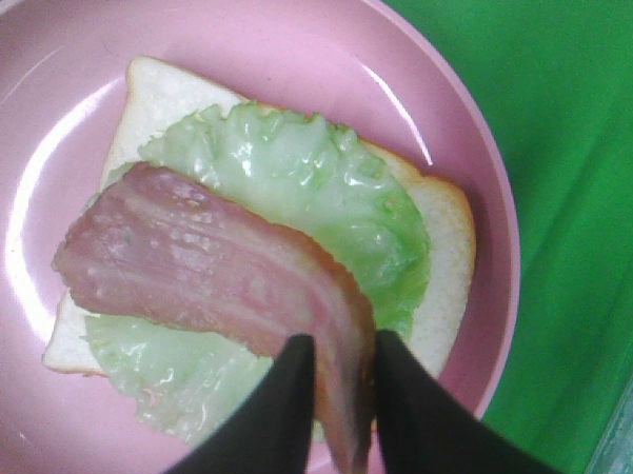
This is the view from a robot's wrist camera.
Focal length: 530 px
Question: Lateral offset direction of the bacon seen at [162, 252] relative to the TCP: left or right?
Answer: left

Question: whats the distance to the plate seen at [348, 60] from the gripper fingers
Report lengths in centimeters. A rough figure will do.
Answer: 11

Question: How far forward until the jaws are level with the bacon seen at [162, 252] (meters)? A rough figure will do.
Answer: 0.03

